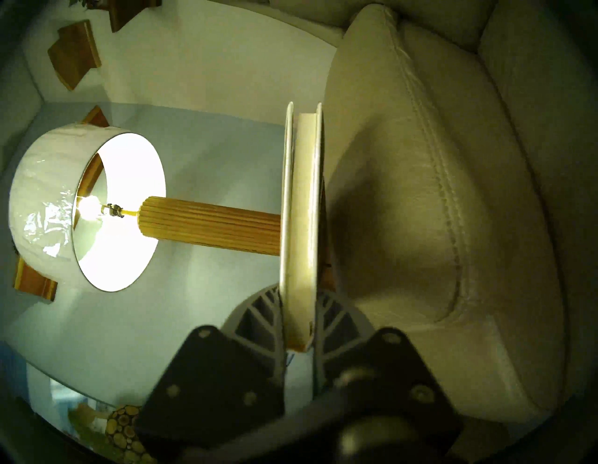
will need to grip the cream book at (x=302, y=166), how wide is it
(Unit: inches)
I'd say 0.7 in.
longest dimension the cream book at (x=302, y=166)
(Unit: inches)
Roughly 4.9 in.
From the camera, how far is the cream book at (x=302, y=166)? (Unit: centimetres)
11.9 cm from the camera.
